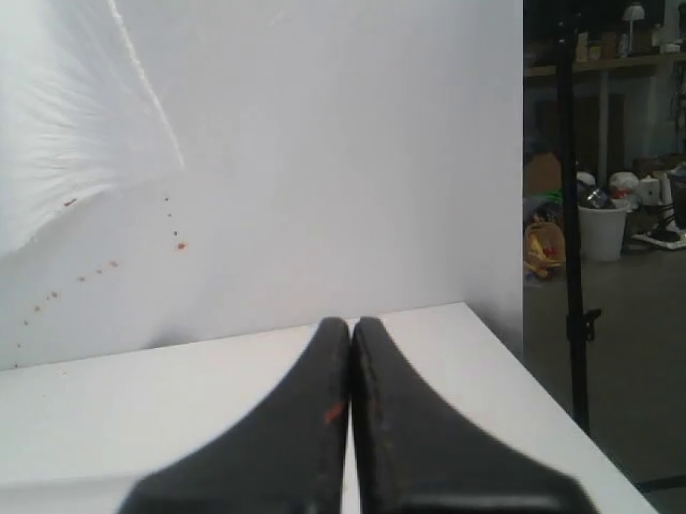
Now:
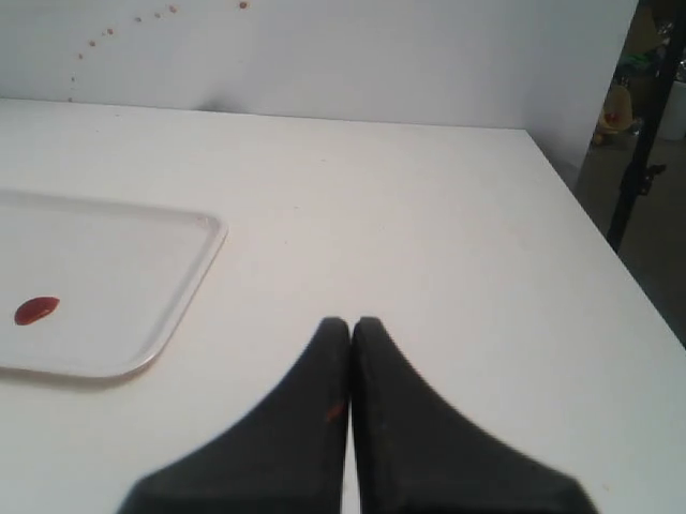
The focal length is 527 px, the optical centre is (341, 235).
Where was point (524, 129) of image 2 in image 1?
[462, 301]
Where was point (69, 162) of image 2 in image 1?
[14, 439]
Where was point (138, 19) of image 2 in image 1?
[81, 279]
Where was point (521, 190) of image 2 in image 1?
[472, 368]
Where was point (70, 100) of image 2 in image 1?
[16, 365]
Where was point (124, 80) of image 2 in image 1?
[71, 336]
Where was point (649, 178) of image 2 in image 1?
[589, 324]
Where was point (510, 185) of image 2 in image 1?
[461, 365]
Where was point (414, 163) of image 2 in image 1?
hidden
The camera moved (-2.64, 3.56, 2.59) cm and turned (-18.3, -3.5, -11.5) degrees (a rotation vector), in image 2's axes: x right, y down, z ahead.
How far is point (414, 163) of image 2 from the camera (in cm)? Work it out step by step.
Same point in image 1: hidden, so can't triangulate
Estimated depth: about 60.9 cm
